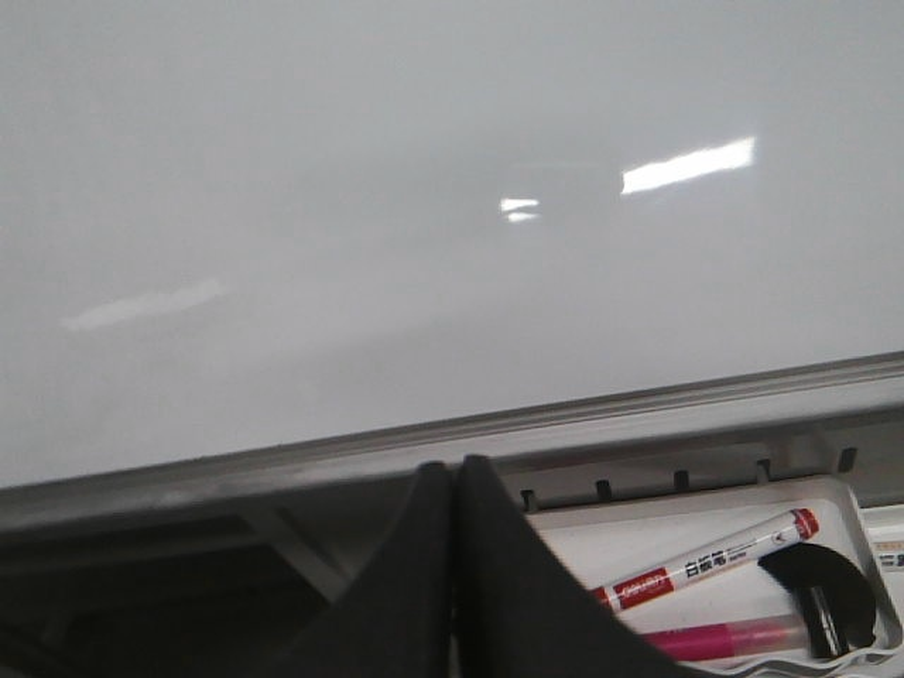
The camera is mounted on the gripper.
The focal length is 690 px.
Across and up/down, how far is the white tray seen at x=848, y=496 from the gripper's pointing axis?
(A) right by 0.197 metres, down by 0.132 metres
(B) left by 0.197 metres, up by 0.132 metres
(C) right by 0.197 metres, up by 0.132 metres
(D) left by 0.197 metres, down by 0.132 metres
(A) right by 0.197 metres, down by 0.132 metres
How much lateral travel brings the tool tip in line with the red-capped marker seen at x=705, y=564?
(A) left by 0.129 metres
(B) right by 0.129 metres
(B) right by 0.129 metres
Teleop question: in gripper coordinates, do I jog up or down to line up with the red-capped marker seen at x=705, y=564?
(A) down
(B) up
(A) down
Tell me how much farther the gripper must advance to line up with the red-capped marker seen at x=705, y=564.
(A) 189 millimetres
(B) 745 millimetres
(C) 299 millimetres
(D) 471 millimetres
(A) 189 millimetres
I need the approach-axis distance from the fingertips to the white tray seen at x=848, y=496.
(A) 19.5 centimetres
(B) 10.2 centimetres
(A) 19.5 centimetres
